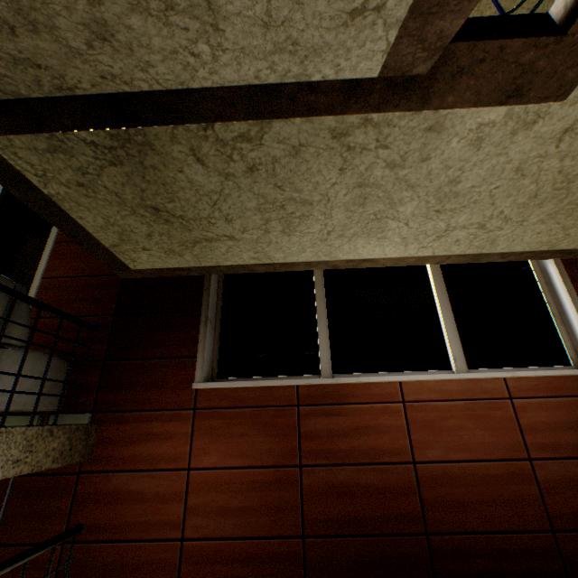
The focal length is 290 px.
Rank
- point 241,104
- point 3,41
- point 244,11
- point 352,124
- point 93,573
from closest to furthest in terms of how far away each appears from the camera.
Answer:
point 244,11 → point 3,41 → point 241,104 → point 352,124 → point 93,573

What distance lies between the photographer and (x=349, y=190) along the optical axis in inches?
85.6

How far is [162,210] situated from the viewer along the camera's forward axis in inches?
91.6

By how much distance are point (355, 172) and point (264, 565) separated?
311 centimetres

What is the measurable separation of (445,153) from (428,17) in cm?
100

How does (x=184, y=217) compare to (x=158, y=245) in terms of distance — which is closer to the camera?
(x=184, y=217)

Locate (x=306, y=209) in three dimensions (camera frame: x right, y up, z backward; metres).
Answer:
(0.14, 0.65, -2.36)

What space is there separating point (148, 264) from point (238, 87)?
2198mm

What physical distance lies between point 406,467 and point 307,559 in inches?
43.0

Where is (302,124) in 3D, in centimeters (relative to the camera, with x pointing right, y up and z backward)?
(8, 95, -167)

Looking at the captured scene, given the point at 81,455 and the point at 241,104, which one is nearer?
the point at 241,104

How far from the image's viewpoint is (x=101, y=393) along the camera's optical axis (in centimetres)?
289

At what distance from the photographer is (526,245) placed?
298 centimetres

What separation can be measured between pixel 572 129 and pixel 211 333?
330cm

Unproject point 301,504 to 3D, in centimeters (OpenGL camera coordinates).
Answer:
(10, -183, -246)

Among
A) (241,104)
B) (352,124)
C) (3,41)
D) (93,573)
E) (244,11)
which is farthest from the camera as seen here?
(93,573)

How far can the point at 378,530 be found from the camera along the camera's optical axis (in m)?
2.37

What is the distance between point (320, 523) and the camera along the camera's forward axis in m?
2.40

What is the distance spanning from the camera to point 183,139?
5.71ft

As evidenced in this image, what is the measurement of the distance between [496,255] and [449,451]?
81.9 inches

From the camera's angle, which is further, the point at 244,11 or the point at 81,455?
the point at 81,455

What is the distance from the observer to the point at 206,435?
8.86 feet

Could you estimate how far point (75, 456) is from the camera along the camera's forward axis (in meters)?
2.46
